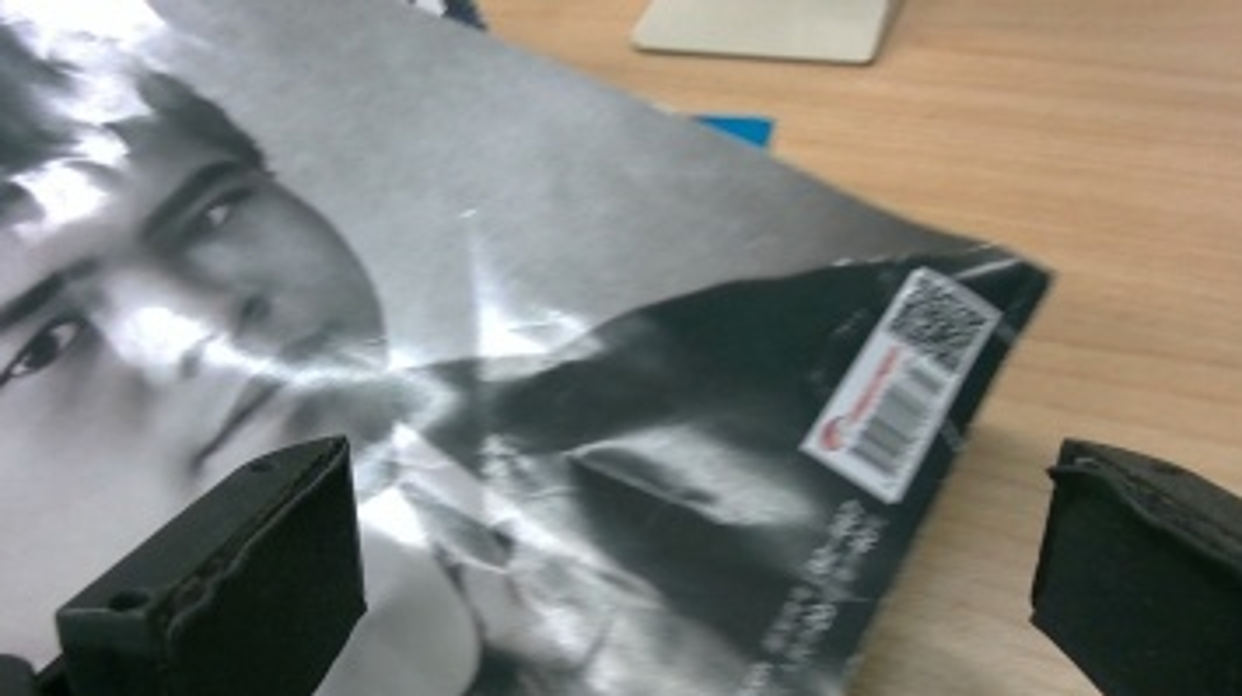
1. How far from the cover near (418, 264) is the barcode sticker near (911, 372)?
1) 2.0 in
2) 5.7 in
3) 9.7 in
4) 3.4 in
4
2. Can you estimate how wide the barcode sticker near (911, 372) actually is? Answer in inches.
0.6 in
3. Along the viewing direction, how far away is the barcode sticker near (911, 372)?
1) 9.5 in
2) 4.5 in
2
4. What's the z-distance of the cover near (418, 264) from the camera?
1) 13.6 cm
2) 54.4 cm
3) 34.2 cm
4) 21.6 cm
1
